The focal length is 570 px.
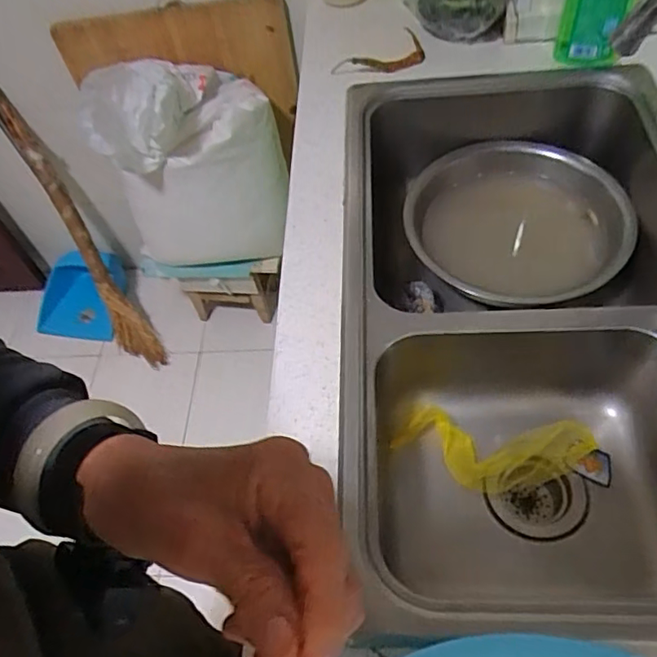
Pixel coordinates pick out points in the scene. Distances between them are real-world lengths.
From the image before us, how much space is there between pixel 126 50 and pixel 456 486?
3.564ft

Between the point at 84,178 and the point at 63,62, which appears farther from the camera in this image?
the point at 84,178

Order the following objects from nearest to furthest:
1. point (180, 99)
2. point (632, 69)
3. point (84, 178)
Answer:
point (632, 69)
point (180, 99)
point (84, 178)

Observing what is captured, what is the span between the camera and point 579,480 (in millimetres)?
639

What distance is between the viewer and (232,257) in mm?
1357

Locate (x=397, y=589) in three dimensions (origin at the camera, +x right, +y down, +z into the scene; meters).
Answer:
(0.057, 0.217, 0.474)

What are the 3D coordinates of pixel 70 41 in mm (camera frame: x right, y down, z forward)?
(-531, -590, 1172)

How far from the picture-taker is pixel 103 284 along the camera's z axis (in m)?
1.559

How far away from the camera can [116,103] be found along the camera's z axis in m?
1.095

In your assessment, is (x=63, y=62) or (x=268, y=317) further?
(x=268, y=317)

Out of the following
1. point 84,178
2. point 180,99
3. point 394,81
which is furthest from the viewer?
point 84,178

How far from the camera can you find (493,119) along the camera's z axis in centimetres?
90.0

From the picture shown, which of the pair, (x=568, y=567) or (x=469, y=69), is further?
(x=469, y=69)

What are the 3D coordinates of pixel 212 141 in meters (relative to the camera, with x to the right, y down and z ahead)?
(-0.235, -0.379, 1.154)

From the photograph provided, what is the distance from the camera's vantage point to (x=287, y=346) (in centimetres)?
63.2

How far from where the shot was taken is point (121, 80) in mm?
1049

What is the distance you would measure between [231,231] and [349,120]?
20.32 inches

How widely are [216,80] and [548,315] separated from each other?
89.8 cm

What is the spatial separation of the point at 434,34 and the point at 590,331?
59.2cm

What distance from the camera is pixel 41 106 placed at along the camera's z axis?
1.265 metres

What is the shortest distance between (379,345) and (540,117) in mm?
516

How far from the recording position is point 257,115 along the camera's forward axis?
113.9 centimetres

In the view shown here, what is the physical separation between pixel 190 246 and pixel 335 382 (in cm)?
86.8
